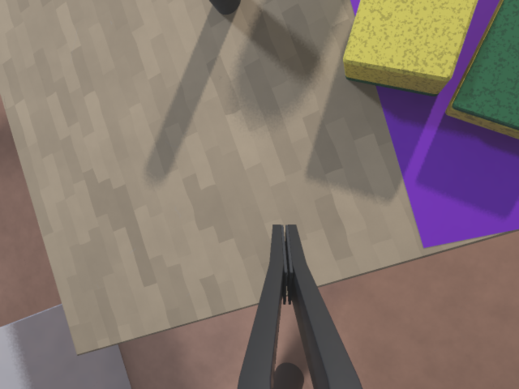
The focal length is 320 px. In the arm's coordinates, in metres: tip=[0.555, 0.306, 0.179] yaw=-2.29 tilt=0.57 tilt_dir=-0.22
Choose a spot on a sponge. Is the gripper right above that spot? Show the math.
Sponge: pixel (407, 43)
Going straight down, the gripper lands at: (315, 219)
Offset right in the image ≈ 0.066 m
Offset up in the image ≈ 0.125 m
Image right, in the arm's axes = (cos(yaw), sin(yaw)) = (cos(-2.29), sin(-2.29)) = (-0.659, -0.752)
Image up, in the arm's axes = (-sin(yaw), cos(yaw)) = (0.752, -0.659)
Move = offset right × image right + offset up × image up = 0.066 × (-0.659, -0.752) + 0.125 × (0.752, -0.659) = (0.051, -0.132) m
Goal = tip + move = (0.555, 0.306) + (0.051, -0.132) = (0.606, 0.174) m
Distance to move = √(0.051² + (-0.132)²) = 0.142 m
Lined up (within 0.02 m)? 0.142 ≥ 0.02, so no
